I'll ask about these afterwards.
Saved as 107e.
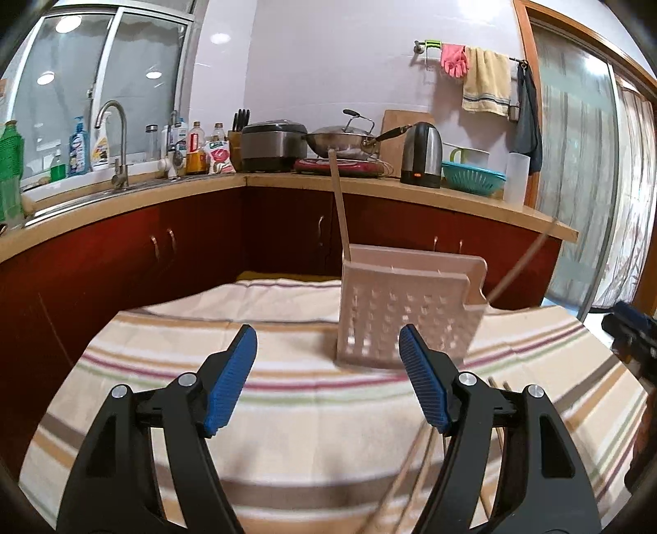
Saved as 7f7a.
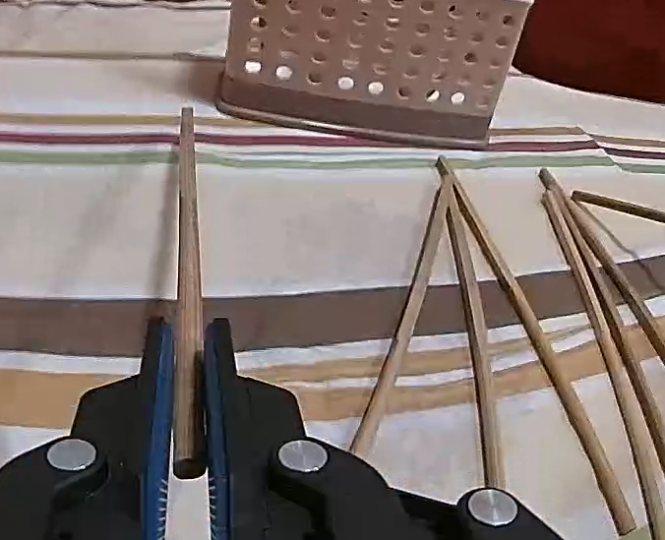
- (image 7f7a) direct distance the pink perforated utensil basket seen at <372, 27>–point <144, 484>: 12 inches
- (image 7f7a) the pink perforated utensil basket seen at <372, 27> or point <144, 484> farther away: The pink perforated utensil basket seen at <372, 27>
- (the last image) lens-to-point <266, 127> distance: 14 inches
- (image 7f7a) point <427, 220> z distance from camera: 13 inches
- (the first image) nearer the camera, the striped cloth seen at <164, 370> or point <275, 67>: The striped cloth seen at <164, 370>
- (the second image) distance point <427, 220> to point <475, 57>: 5 inches
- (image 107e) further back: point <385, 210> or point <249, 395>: Point <385, 210>
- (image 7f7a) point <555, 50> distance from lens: 30 inches
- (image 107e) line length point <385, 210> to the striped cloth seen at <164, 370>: 26 inches
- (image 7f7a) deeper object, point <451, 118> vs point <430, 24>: Point <451, 118>
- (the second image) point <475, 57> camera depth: 14 inches
